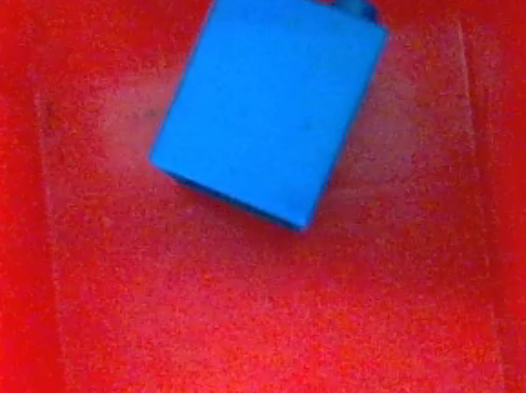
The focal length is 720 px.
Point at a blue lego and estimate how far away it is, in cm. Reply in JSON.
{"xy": [283, 62], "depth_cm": 13.3}
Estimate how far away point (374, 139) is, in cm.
15.8
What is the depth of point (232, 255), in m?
0.163
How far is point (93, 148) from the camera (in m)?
0.167
